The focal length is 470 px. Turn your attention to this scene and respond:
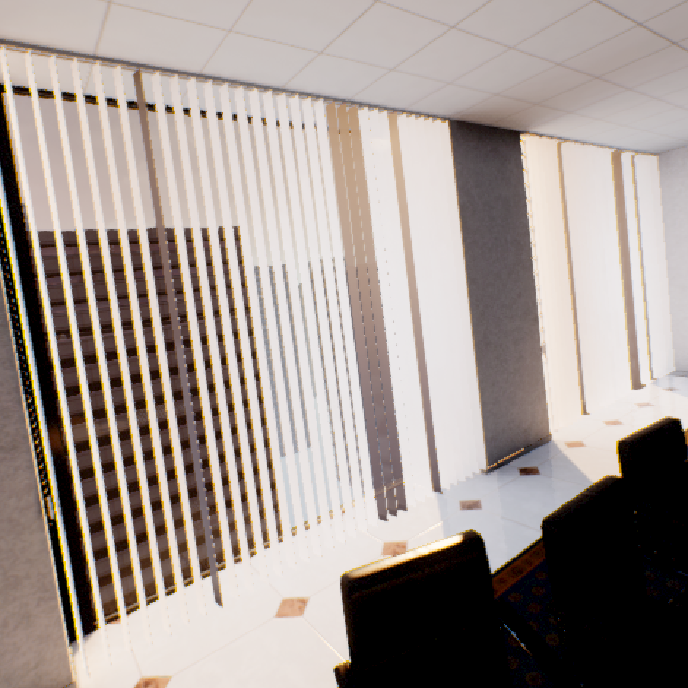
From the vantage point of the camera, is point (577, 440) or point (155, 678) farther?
point (577, 440)

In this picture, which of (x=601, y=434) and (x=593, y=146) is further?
(x=593, y=146)

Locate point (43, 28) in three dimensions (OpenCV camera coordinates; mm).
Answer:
(-1289, -1373, 2065)

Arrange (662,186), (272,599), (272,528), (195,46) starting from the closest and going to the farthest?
(195,46) < (272,599) < (662,186) < (272,528)

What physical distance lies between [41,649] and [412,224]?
3599 mm

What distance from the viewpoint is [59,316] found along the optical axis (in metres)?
51.7

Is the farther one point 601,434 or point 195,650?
point 601,434

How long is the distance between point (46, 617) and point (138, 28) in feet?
8.88

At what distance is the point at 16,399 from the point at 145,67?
5.71 ft

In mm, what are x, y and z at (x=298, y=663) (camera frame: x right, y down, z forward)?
(-197, 1502, 2324)

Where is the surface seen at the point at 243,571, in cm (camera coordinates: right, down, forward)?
(-63, 146, 318)

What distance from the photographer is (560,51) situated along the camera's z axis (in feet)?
8.73

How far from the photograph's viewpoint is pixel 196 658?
249 cm

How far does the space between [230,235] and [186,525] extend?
118 feet

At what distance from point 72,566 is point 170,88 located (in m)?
2.74

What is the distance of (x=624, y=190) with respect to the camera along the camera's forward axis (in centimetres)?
620

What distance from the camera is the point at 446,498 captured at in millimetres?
3694

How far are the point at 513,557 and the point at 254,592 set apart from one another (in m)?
1.56

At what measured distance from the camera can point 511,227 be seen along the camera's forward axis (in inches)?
163

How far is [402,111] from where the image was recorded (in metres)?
3.38

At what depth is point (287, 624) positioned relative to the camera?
2607mm

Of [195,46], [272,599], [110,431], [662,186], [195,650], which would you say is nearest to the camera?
[195,46]

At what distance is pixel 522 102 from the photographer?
3454mm
